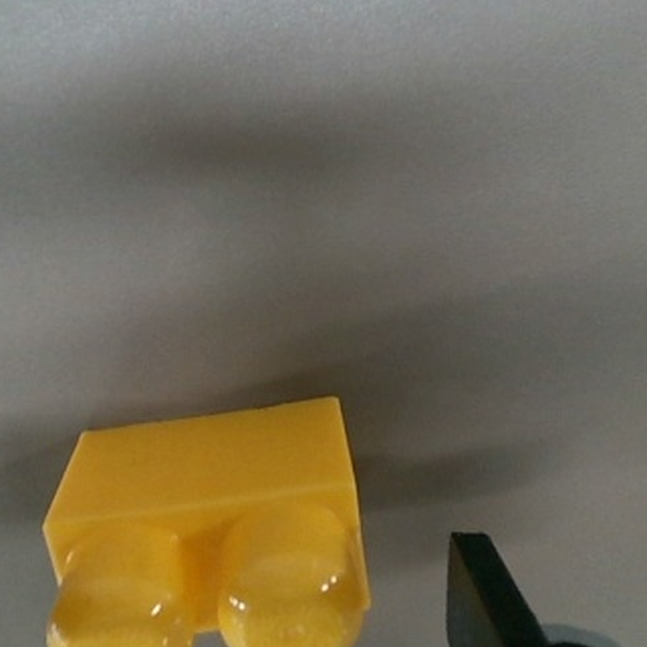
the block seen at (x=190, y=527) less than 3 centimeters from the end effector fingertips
yes
